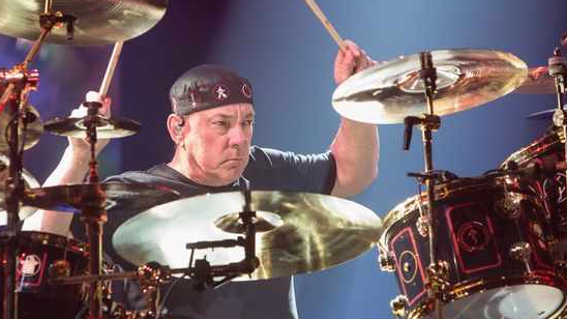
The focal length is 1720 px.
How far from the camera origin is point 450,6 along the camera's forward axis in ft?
33.8

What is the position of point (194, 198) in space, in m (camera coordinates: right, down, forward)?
(-0.26, 0.11, 5.06)

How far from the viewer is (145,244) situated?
18.8ft

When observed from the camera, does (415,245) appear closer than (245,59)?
Yes

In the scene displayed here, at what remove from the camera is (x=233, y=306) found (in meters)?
7.50

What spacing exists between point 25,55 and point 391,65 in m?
3.37

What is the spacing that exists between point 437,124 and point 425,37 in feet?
14.2

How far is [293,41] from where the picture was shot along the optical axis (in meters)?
10.2

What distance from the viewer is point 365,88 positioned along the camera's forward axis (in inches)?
256

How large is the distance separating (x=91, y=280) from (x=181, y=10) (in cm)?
526

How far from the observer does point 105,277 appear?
4.73 meters

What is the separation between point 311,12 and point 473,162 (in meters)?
1.31

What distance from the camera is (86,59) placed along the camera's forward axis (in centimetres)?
944

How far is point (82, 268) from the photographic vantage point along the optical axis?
244 inches

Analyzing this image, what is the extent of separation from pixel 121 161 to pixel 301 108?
1.26 meters

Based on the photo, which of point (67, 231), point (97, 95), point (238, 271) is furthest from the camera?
point (67, 231)

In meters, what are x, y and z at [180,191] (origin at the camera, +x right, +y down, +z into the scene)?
(-0.48, 0.15, 8.07)

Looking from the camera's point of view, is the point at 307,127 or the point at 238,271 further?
the point at 307,127

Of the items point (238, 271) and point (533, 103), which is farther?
point (533, 103)

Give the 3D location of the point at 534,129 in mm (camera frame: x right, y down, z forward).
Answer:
(1451, -171, 10001)

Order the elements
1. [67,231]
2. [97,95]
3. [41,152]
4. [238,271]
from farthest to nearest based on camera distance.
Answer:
1. [41,152]
2. [67,231]
3. [97,95]
4. [238,271]

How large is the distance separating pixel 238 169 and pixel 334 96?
60.3 inches

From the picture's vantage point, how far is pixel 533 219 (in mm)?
6261
